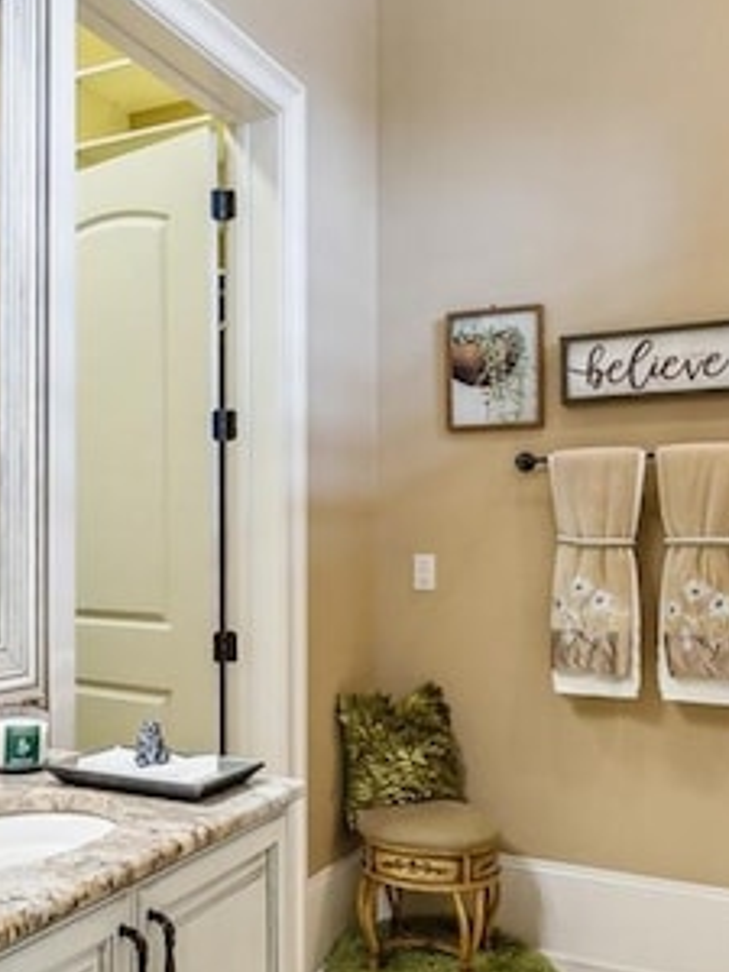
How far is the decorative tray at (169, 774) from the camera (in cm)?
158.5
